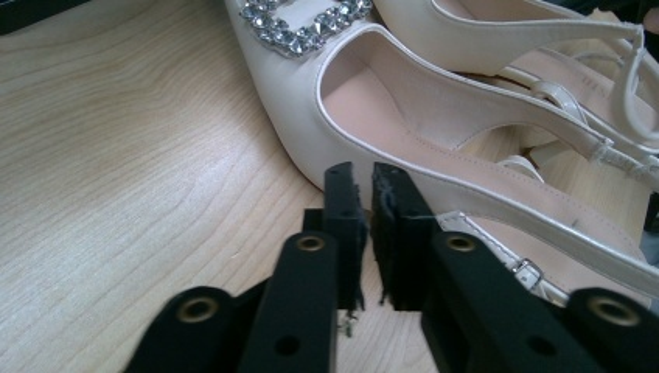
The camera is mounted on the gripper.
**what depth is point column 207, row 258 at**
0.141 meters or so.

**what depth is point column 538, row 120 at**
0.141 meters or so.

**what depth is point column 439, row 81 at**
0.163 meters or so.

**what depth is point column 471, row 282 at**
0.061 meters or so.

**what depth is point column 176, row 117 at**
0.155 meters or so.

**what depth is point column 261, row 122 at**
0.171 meters or so.

